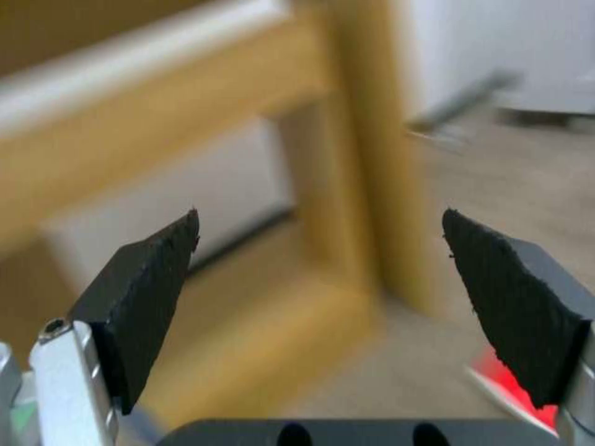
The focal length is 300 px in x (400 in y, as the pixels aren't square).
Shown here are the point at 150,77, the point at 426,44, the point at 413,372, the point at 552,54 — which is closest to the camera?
the point at 150,77

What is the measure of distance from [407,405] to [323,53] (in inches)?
17.53

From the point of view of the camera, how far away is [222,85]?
402mm

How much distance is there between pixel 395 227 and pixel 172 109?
1.393 feet

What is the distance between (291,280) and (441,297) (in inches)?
13.03

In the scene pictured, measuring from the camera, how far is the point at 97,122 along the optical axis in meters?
0.358

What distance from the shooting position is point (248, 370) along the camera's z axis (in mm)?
542

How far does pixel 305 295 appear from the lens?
64.8cm

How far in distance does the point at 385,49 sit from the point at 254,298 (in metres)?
0.477

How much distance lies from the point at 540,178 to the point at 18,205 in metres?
1.122

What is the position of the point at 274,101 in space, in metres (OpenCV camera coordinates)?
(-0.036, -0.126, 0.434)

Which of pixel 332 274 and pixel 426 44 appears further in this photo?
pixel 426 44

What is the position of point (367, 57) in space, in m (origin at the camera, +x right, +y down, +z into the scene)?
(0.113, -0.201, 0.500)

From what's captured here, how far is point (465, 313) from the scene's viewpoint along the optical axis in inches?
23.22

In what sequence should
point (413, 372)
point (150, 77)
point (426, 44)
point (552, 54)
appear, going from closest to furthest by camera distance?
point (150, 77), point (413, 372), point (552, 54), point (426, 44)

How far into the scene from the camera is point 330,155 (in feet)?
1.740

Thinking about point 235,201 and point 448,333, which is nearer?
point 448,333

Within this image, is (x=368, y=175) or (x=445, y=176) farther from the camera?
(x=445, y=176)

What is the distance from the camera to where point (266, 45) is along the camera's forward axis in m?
0.415

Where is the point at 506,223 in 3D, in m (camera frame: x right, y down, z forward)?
(0.519, 0.011, 0.745)

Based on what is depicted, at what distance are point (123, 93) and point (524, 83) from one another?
1.227 m

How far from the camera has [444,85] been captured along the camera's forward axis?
4.547ft

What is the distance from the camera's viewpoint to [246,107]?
0.419 meters
